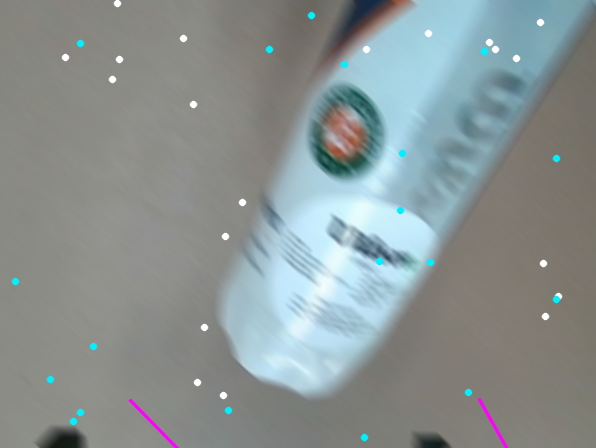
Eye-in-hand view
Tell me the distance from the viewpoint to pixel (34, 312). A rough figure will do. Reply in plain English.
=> Pixel (34, 312) is at a depth of 32 cm.
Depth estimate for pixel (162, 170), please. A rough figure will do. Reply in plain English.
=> The depth of pixel (162, 170) is 27 cm.
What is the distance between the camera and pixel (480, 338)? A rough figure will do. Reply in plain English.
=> The camera is separated from pixel (480, 338) by 31 cm.
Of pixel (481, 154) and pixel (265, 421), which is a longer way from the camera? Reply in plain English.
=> Between pixel (265, 421) and pixel (481, 154), the one that lies farther from the camera is pixel (265, 421).
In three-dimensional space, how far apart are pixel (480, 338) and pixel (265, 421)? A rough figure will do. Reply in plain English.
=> Pixel (480, 338) and pixel (265, 421) are 14 cm apart.
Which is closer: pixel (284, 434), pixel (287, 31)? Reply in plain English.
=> In this photo, of pixel (284, 434) and pixel (287, 31), the one closer to the camera is pixel (287, 31).
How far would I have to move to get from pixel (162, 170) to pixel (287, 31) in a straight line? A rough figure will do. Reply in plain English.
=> As the crow flies, pixel (162, 170) to pixel (287, 31) is 9 cm.
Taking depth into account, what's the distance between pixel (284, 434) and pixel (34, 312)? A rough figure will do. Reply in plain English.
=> The vector from pixel (284, 434) to pixel (34, 312) has a length of 17 cm.
